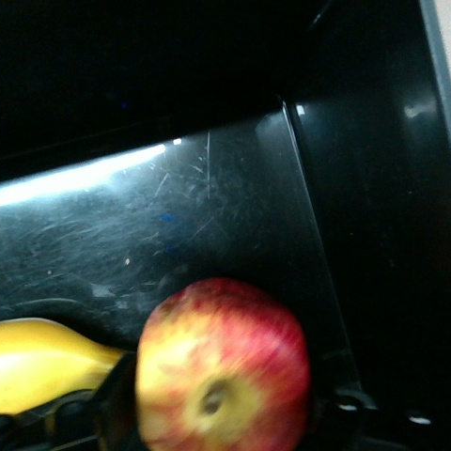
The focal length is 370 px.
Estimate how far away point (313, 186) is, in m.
0.18
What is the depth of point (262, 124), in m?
0.18
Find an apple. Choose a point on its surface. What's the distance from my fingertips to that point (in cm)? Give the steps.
Where the fingertips would meet: pixel (221, 367), depth ≈ 16.4 cm
Apple: pixel (222, 366), depth ≈ 11.7 cm
Ahead = object depth - fingertip depth = 11.7 - 16.4 = -4.7 cm
Right of the fingertips ≈ 0.3 cm
Down from the fingertips ≈ -1.8 cm
Total distance = √(ahead² + right² + down²) = √((-4.7)² + 0.3² + (-1.8)²) = 5.0 cm
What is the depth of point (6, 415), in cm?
10.6
